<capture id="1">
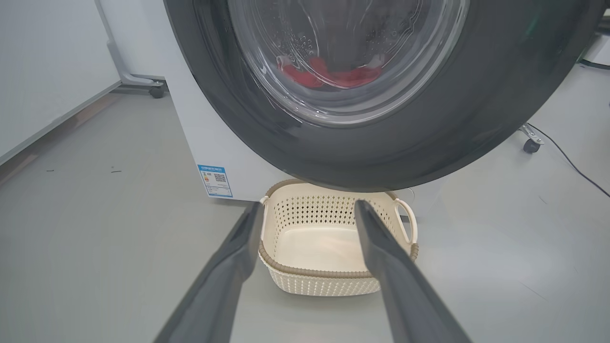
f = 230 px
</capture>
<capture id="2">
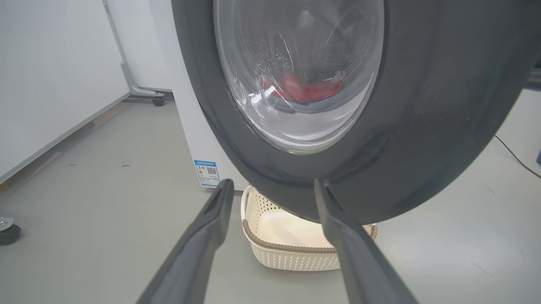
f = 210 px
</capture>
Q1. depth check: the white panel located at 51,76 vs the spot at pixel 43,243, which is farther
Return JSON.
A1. {"answer": "white panel located at 51,76"}

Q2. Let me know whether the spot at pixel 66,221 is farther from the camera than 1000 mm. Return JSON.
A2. {"answer": false}

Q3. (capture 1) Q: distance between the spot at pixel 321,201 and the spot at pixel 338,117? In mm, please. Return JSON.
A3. {"answer_mm": 181}

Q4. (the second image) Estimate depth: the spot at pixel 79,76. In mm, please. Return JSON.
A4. {"answer_mm": 752}

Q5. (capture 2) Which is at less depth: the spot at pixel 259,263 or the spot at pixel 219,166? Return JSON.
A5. {"answer": "spot at pixel 259,263"}

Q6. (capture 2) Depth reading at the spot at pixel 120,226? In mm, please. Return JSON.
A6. {"answer_mm": 489}

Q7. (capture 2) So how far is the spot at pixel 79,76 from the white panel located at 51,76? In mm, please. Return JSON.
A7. {"answer_mm": 97}

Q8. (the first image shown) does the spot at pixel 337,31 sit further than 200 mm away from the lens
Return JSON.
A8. {"answer": true}

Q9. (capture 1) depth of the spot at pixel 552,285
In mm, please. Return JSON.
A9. {"answer_mm": 543}

